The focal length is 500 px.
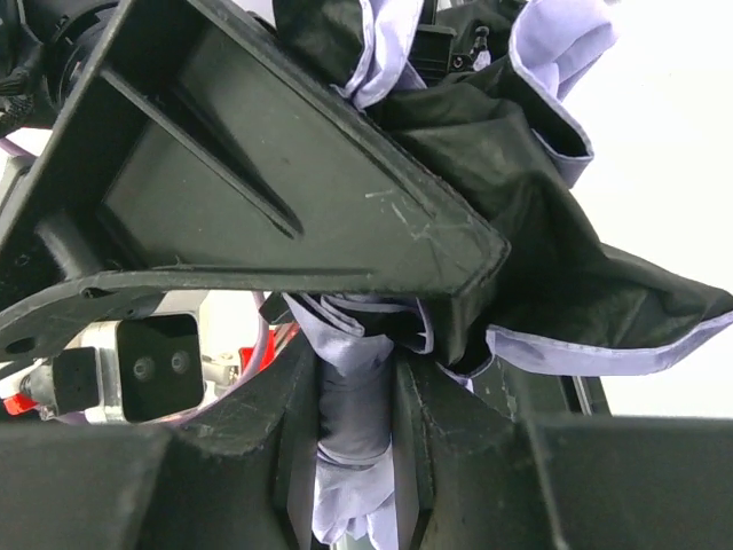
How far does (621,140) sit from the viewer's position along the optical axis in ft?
1.089

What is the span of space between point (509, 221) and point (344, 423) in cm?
6.1

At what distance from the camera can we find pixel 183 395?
0.706 ft

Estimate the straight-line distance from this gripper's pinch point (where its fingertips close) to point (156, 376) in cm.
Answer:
10.1

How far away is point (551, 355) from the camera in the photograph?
10.3 cm

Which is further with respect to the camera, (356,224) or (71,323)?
(71,323)

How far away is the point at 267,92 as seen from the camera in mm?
90

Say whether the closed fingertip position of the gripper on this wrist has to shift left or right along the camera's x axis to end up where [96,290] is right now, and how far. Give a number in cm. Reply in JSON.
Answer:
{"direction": "left", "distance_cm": 5.7}

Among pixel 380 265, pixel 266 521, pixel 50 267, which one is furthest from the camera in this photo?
pixel 50 267

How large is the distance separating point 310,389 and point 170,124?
61 millimetres

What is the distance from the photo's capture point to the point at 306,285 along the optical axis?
0.093m

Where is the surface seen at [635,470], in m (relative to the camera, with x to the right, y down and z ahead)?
(0.017, 0.013, 0.032)

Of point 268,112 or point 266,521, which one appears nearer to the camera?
point 266,521

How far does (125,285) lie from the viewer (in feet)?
0.335

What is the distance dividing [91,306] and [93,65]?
0.055 metres

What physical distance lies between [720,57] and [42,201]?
33.3 cm

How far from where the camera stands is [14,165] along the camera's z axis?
4.22 inches

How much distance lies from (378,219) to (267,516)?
0.163ft

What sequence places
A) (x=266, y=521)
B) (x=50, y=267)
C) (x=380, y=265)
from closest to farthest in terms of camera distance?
(x=266, y=521) → (x=380, y=265) → (x=50, y=267)

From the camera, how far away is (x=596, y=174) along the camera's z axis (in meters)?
0.351

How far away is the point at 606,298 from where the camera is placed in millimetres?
94

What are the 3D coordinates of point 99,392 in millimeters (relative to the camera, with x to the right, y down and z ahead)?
(-101, 44, 187)

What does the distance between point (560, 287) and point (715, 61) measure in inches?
10.54

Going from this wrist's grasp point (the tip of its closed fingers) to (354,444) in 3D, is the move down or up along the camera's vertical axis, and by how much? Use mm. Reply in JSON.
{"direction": "down", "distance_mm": 23}

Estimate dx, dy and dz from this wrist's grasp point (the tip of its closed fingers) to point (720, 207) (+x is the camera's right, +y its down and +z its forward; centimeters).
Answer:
(19.8, -5.5, 12.1)

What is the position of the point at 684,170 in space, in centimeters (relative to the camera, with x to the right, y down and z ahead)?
(18.8, -6.2, 29.1)

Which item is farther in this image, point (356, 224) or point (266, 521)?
point (356, 224)
